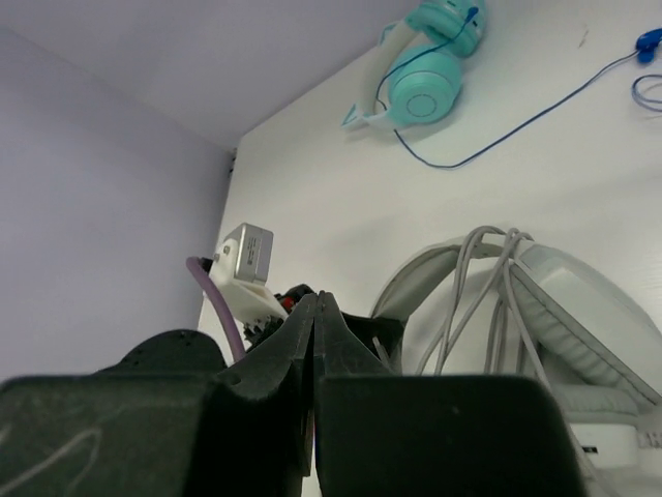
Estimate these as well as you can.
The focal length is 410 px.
* **required lateral move for the headphones at (421, 75):** right
* **the headphones at (421, 75) forward separation from the gripper tips along the gripper's axis (m):** 0.340
